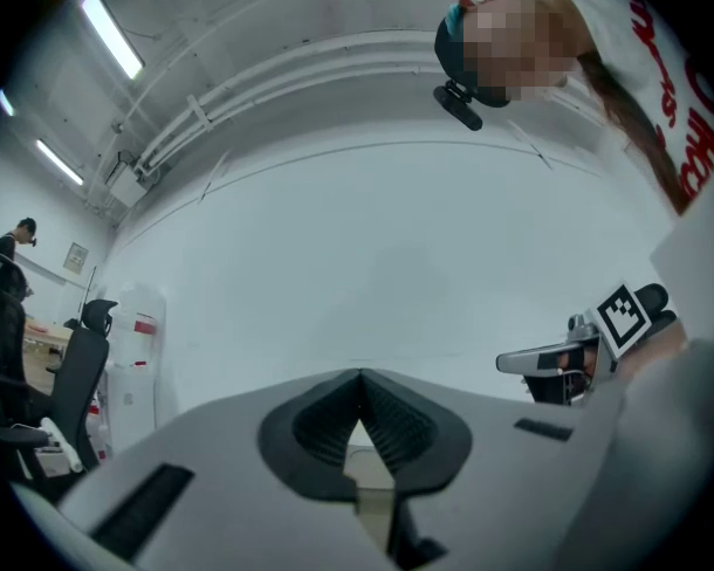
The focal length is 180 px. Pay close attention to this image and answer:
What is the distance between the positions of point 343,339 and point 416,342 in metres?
0.210

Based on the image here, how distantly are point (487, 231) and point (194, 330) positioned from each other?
1264mm

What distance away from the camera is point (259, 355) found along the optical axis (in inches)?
20.73

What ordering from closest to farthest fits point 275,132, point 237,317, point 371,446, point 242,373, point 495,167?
point 371,446 < point 242,373 < point 237,317 < point 495,167 < point 275,132

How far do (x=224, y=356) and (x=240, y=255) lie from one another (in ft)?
1.404

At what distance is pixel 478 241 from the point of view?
54.7cm

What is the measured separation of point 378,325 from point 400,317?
70mm

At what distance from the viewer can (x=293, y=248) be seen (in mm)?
656

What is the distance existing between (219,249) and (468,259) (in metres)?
1.085

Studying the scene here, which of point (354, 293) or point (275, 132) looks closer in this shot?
point (354, 293)

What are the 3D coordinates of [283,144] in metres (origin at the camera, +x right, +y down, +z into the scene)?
(-0.567, -1.097, 1.095)

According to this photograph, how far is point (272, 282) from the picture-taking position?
24.33 inches

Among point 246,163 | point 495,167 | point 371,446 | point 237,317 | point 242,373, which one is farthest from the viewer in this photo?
point 246,163

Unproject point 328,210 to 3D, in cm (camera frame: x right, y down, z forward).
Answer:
(-12.0, -31.7, 69.9)

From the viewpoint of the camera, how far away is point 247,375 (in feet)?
1.661

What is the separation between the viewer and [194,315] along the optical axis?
2.070 feet

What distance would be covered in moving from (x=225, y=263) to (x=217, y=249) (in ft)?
0.449

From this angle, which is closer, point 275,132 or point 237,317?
point 237,317

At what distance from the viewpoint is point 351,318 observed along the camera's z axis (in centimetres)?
52.7

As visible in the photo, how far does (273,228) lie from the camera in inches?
28.21

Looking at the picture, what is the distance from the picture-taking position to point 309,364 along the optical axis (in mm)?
495

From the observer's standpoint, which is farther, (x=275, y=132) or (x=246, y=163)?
(x=275, y=132)

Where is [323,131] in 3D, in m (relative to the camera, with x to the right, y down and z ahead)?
(-0.251, -1.166, 1.072)
